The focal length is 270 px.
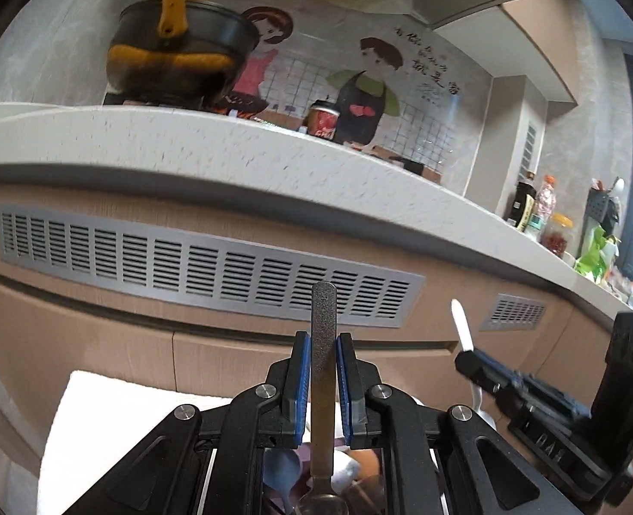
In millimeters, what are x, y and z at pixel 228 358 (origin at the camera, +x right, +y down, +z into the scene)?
(-110, 123, 297)

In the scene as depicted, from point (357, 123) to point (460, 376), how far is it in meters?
0.761

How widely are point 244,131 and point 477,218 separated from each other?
0.271m

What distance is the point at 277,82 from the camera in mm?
658

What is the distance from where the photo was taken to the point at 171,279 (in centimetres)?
24.2

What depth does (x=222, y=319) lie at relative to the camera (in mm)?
273

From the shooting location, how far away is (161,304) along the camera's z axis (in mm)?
249

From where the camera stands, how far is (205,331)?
0.291 m

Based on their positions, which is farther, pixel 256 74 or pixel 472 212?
pixel 256 74

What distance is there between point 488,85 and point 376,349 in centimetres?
117.4

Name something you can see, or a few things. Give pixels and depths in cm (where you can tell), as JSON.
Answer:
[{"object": "cup", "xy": [323, 118], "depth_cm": 65.8}, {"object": "vent grille", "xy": [200, 267], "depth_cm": 24.6}, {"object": "counter", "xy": [243, 150], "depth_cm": 19.6}, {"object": "pot", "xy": [179, 60]}]

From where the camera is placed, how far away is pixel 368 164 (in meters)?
0.225

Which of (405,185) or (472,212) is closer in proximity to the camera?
(405,185)

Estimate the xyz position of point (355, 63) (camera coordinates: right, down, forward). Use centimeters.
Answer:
(12.1, -62.5, 67.6)

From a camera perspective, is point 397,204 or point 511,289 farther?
point 511,289

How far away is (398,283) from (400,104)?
734 mm

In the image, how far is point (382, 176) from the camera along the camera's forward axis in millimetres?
232

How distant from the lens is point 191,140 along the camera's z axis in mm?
181
